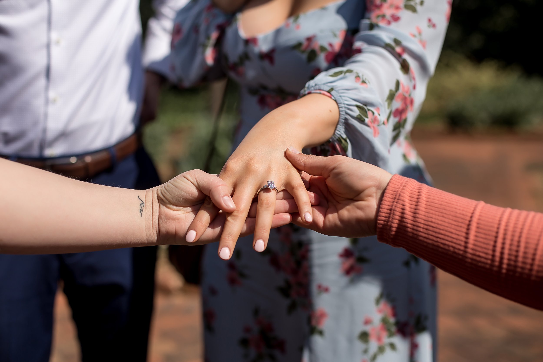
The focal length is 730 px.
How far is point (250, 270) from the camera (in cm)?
97.2
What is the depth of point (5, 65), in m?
0.95
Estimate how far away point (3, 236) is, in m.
0.70
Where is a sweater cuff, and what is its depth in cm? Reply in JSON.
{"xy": [389, 208], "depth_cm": 75.1}
